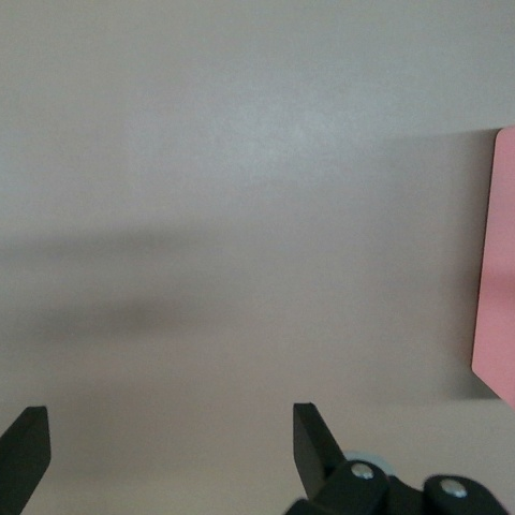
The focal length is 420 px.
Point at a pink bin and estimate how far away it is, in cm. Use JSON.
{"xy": [505, 362], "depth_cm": 45.5}
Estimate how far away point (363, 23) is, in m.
0.449
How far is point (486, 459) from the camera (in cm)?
55.0
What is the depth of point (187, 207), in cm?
49.5
